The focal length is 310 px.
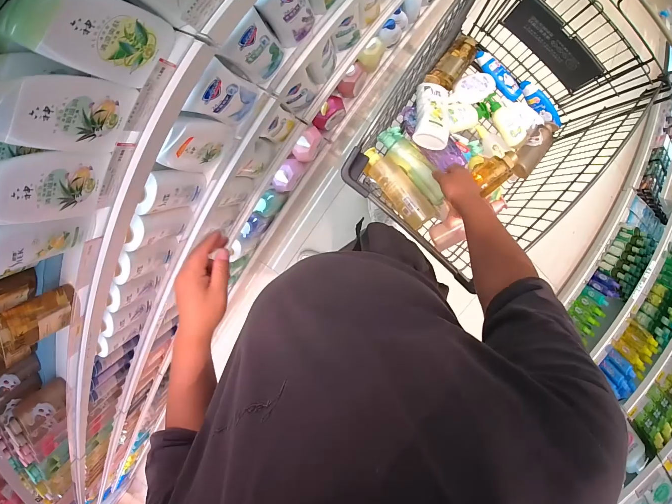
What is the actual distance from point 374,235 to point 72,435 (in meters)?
0.938

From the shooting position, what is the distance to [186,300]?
35.8 cm

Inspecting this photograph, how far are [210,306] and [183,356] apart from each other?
83 mm

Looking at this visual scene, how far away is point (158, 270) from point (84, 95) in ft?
1.617

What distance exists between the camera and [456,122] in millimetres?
709

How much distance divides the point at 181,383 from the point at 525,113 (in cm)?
105.3

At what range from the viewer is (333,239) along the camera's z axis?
57.06 inches

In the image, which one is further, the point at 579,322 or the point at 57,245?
the point at 579,322

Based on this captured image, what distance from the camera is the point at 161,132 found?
12.67 inches

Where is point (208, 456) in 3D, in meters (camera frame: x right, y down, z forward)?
(-0.113, 0.187, 0.217)

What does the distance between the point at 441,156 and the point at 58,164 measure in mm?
764

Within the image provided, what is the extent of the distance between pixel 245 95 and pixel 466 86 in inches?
23.25

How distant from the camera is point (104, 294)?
388mm

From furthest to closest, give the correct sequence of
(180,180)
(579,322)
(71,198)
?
(579,322) > (180,180) > (71,198)

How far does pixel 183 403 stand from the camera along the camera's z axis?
33.1 cm

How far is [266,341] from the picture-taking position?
11.86 inches

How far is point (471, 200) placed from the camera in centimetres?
46.5

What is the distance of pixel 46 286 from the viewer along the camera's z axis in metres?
0.344

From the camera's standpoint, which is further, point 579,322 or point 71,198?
point 579,322

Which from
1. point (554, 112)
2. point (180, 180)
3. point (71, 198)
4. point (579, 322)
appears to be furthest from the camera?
point (579, 322)

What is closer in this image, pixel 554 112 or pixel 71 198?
pixel 71 198

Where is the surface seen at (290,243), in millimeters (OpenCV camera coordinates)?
(-205, -39, 1369)

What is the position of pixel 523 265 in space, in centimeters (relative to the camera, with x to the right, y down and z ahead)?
(22.9, 1.4, 32.4)
